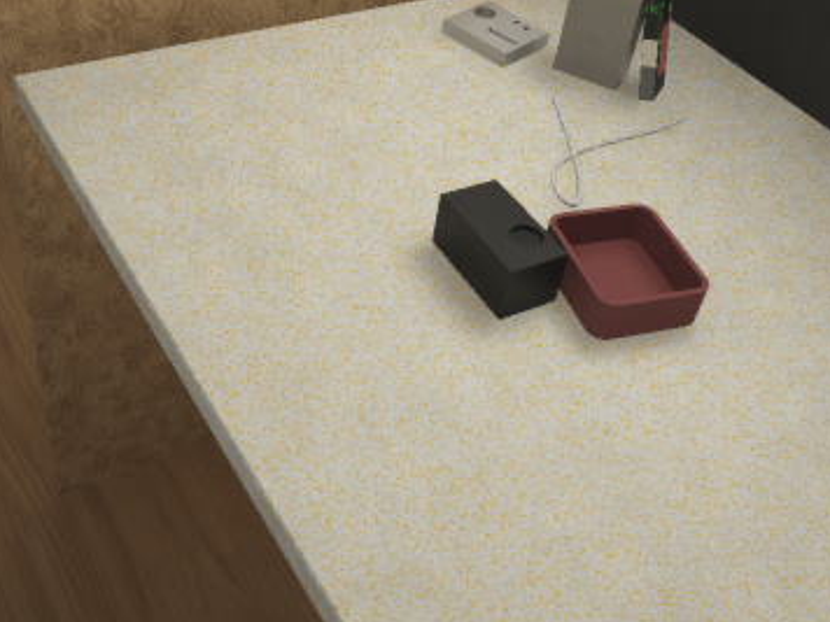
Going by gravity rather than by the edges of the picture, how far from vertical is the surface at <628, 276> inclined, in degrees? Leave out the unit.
90
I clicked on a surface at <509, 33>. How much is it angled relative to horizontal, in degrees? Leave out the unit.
0
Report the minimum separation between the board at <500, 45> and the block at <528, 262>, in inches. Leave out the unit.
11.7
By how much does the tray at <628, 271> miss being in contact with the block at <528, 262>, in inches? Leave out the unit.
0.4
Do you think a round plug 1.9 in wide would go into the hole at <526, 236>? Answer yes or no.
No.
